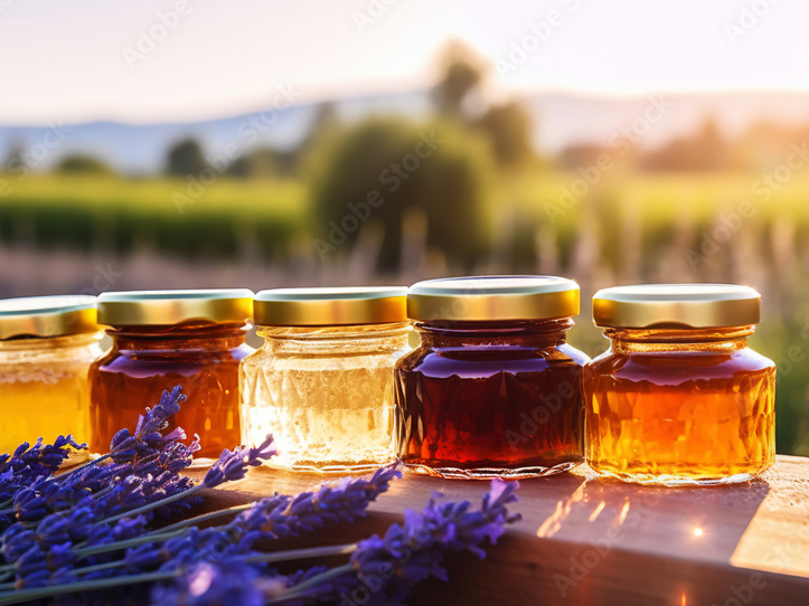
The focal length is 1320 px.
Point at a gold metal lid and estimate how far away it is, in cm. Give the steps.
Position in the image: (494, 299)
Edge pixels: (406, 303), (579, 296)
Size in the image = sqrt((579 - 406)^2 + (303 - 296)^2) = 173 px
Actual size ≈ 6.4 cm
Depth = focal length * actual size / size in the image = 1320 * 6.4 / 173 = 48.8 cm
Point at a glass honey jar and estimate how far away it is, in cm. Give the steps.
Position in the image: (680, 387)
Edge pixels: (665, 286), (694, 483)
Size in the image = sqrt((694 - 665)^2 + (483 - 286)^2) = 199 px
Actual size ≈ 7.2 cm
Depth = focal length * actual size / size in the image = 1320 * 7.2 / 199 = 47.8 cm
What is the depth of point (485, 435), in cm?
48.9
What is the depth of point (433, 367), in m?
0.495
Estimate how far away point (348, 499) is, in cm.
40.9
